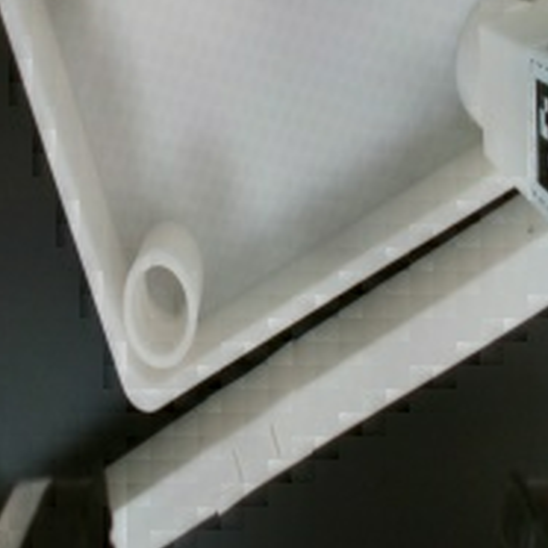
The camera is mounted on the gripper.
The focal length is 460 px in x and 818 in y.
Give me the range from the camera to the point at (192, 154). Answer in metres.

I'd estimate 0.223 metres.

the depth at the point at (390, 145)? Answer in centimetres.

Its depth is about 22.3 centimetres.

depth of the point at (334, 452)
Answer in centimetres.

I'd estimate 26.4 centimetres.

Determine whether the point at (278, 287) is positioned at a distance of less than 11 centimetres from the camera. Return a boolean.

false

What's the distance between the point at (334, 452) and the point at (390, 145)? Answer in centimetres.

Approximately 10.2 centimetres.

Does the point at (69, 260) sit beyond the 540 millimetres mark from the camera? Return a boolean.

false

